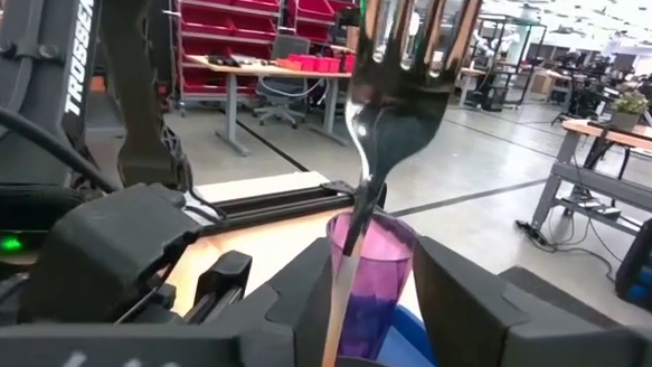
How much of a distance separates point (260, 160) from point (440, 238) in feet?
5.102

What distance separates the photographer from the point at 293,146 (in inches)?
135.42

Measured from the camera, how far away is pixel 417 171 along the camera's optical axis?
3262mm

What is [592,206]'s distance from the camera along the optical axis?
2.570 meters

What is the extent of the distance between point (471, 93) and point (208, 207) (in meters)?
6.287

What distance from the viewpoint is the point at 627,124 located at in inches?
80.04

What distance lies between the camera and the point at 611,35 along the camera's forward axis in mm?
4759

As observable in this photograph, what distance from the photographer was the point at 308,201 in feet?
2.225

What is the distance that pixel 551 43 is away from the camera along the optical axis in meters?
5.266

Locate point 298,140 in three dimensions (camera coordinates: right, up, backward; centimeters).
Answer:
(-27.3, 42.4, -359.0)

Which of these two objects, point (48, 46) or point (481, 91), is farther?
point (481, 91)

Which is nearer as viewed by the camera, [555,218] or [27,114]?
[27,114]

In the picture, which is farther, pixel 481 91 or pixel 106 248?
pixel 481 91

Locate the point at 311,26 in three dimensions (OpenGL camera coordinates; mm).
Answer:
(-162, 1773, -4097)

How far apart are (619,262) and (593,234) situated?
36.6cm

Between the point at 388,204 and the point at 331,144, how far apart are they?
1.209 meters

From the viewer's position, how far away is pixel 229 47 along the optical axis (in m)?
3.650

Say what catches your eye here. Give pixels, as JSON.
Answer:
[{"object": "handle", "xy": [337, 310]}, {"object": "fork", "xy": [399, 106]}]
